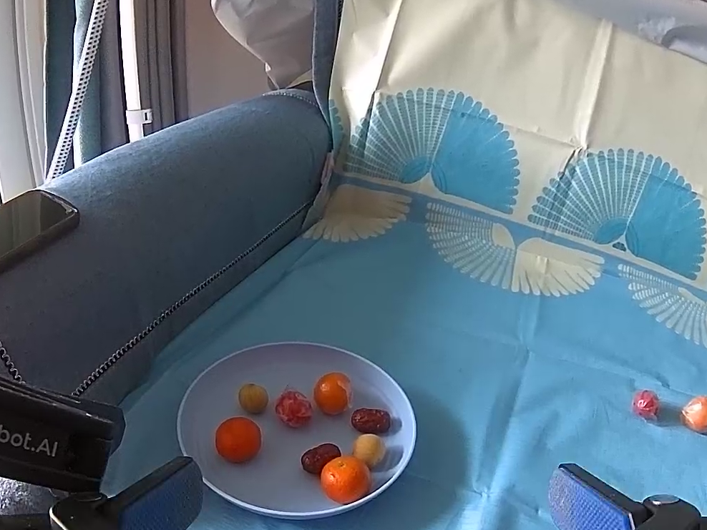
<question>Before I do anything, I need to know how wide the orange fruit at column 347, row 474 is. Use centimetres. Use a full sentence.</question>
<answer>A grasp on the orange fruit at column 347, row 474 requires a jaw opening of about 3.8 cm.</answer>
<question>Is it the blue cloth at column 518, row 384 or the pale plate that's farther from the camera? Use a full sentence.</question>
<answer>Of the blue cloth at column 518, row 384 and the pale plate, the one farther from the camera is the blue cloth.</answer>
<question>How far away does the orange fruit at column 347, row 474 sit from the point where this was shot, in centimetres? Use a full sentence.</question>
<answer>The z-distance from the camera to the orange fruit at column 347, row 474 is 39.1 cm.</answer>
